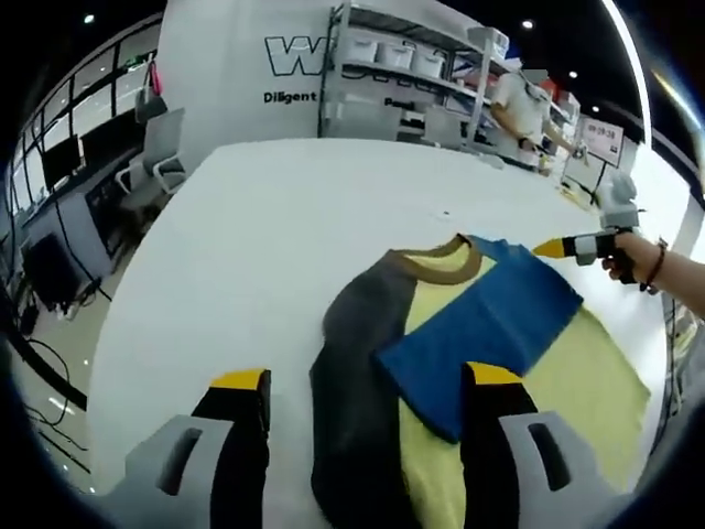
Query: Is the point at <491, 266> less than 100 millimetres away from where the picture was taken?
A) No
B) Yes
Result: A) No
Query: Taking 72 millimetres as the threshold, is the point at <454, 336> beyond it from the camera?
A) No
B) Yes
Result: B) Yes
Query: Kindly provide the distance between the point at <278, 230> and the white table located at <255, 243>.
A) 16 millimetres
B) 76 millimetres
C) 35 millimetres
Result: C) 35 millimetres
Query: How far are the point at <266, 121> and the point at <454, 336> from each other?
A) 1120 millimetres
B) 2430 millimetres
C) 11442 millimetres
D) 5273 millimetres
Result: B) 2430 millimetres
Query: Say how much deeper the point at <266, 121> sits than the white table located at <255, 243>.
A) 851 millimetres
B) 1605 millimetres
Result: B) 1605 millimetres
